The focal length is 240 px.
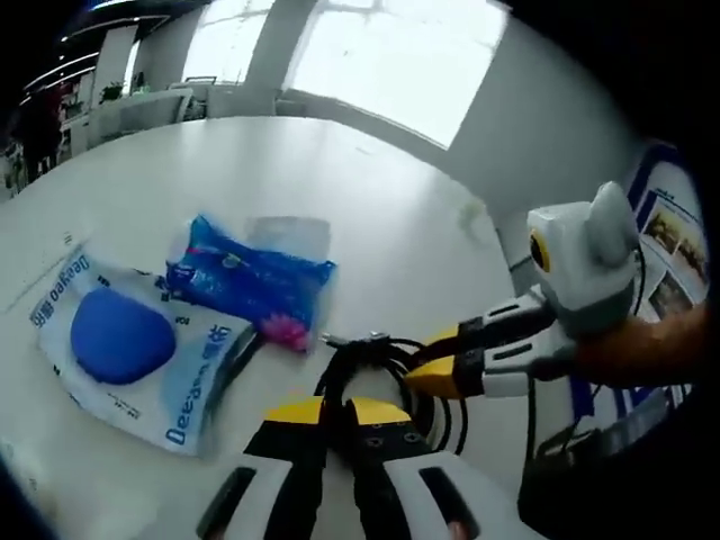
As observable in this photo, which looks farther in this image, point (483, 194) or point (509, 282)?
point (483, 194)

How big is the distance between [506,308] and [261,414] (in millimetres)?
207

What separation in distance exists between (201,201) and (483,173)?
6.681ft

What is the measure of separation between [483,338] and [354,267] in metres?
0.165

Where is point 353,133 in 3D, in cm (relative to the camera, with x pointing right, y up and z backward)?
(2.3, 76.2, -101.8)

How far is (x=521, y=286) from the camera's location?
49.4cm

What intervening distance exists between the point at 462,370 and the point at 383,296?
0.139 m

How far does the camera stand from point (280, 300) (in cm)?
18.1

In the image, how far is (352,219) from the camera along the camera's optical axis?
360 millimetres

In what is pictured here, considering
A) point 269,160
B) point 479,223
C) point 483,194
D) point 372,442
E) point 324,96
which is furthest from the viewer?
point 324,96

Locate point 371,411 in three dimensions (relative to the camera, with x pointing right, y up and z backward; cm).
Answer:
(1.0, -5.3, -9.2)

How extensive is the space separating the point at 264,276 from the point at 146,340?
0.364 ft

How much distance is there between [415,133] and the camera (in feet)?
5.724

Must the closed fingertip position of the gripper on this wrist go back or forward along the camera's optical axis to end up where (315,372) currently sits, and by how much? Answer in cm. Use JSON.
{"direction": "forward", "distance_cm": 5.4}

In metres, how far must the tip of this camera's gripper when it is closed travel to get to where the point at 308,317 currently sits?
0.069

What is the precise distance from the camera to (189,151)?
40.2cm

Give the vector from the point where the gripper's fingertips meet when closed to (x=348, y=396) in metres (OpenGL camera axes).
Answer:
(0.002, -0.035, -0.048)

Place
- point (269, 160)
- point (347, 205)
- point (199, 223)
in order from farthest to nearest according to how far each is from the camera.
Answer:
point (269, 160), point (347, 205), point (199, 223)

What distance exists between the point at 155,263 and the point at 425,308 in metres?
0.308

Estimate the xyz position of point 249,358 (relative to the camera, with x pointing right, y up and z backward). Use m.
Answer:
(-0.077, -0.056, -0.168)

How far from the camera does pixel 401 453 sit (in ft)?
0.205

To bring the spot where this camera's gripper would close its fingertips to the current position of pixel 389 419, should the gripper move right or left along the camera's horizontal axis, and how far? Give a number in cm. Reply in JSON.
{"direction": "right", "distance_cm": 1.9}

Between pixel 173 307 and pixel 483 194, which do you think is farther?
pixel 483 194

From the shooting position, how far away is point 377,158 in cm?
73.9

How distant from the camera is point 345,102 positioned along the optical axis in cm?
189.7

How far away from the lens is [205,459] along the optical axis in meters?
0.104

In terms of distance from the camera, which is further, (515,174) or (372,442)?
(515,174)
